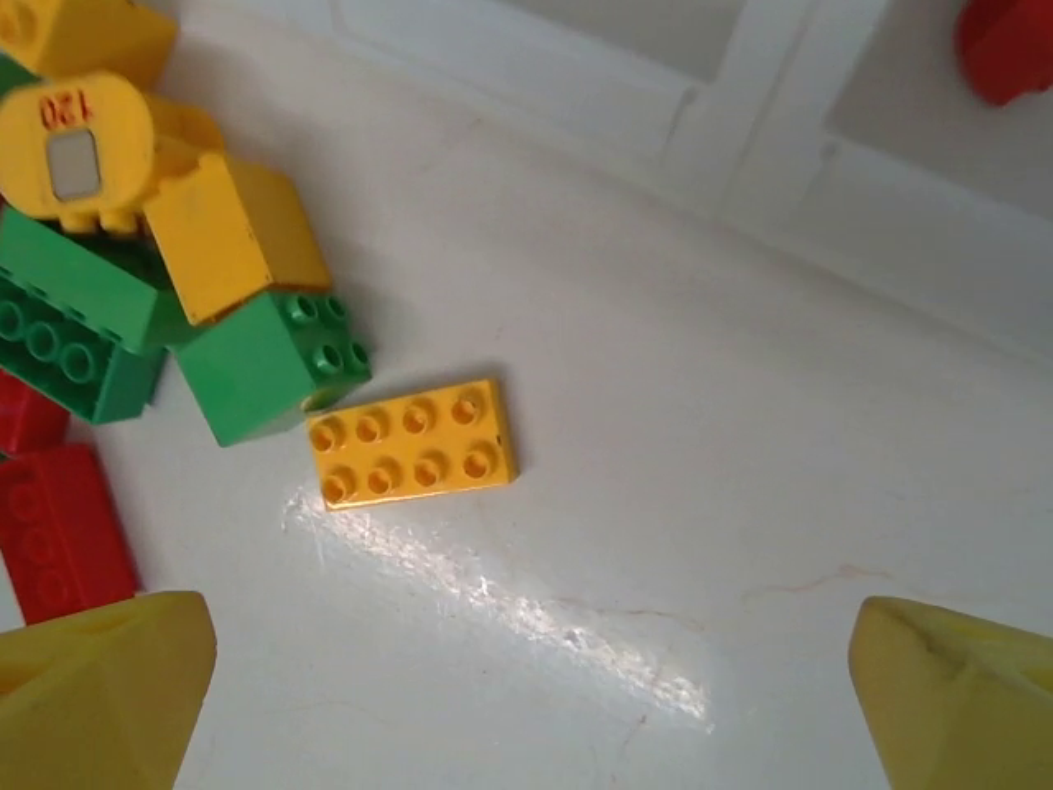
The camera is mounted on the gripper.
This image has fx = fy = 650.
Prompt: The red brick at (1006, 41) would vanish from the frame earliest under a pan in which direction, right or left?
1) right
2) left
Response: 2

Prompt: Does the green brick at (273, 369) come after or before the image centre in a left-to-right scan?
1) before
2) after
Response: 1

Prompt: If you stuck a marker halfway between the red brick at (1006, 41) and the green brick at (273, 369), which side of the marker would the green brick at (273, 369) be on, left or right?
1) right
2) left
Response: 2

